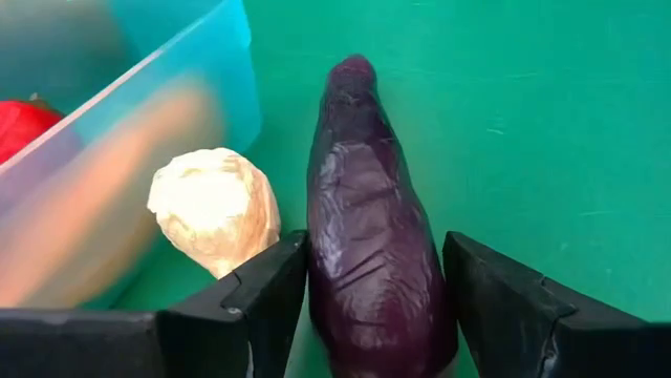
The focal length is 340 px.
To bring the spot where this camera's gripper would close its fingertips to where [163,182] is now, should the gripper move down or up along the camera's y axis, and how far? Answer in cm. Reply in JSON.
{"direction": "up", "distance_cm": 2.3}

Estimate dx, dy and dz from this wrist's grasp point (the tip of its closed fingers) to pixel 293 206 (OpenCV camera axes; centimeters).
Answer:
(-3.0, -1.3, 3.8)

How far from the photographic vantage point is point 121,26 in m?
0.18

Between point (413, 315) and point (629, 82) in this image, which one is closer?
point (413, 315)

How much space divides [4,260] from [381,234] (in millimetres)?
93

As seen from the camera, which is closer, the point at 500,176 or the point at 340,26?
the point at 500,176

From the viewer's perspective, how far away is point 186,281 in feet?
0.43

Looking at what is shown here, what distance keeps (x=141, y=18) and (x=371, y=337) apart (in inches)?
7.33

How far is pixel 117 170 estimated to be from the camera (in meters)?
0.10

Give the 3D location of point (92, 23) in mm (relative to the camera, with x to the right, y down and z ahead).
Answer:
(-132, -91, 181)

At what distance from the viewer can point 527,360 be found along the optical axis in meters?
0.06

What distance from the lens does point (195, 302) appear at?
0.06m

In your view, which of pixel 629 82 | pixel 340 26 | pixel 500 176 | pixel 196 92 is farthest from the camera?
pixel 340 26

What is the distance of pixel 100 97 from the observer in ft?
0.29

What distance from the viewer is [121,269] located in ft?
0.39

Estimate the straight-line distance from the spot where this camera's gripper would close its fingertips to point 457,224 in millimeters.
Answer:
46

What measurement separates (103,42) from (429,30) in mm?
193

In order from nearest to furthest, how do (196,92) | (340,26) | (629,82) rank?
1. (196,92)
2. (629,82)
3. (340,26)

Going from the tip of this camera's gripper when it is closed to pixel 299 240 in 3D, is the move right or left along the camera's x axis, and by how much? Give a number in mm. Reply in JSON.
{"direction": "left", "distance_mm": 22}

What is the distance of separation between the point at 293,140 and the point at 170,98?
0.07m

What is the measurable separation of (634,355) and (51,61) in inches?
9.56

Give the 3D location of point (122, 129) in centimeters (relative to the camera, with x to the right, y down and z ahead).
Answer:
(-6.2, -1.8, 9.6)

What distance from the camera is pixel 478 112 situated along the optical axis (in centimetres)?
16.9

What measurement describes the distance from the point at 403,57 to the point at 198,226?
156 mm

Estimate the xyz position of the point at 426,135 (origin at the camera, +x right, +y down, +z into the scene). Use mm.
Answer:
(42, -27, 164)

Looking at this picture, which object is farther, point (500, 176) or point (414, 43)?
point (414, 43)

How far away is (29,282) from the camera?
9.0cm
